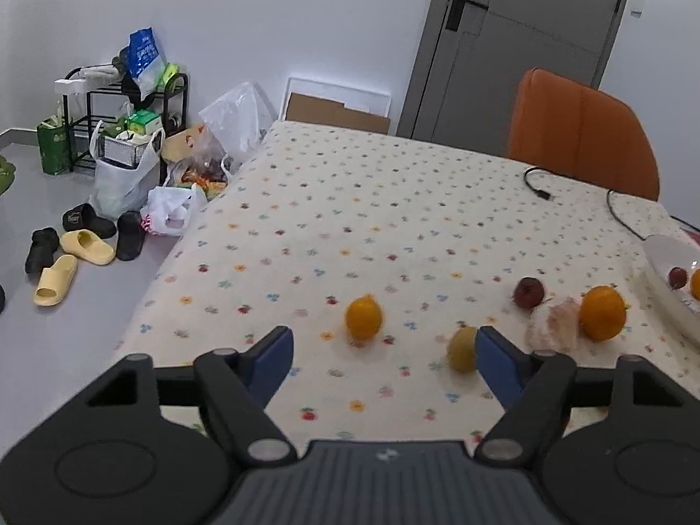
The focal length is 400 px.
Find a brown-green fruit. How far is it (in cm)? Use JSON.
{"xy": [461, 349], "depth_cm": 22.4}
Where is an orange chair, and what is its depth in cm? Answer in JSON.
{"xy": [584, 133], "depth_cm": 78.4}
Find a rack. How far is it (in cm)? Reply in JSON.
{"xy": [70, 135], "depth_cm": 147.7}
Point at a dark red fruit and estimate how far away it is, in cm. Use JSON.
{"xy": [528, 292], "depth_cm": 29.0}
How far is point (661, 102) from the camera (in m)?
1.228
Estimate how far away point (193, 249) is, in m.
0.263
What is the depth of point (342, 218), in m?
0.347
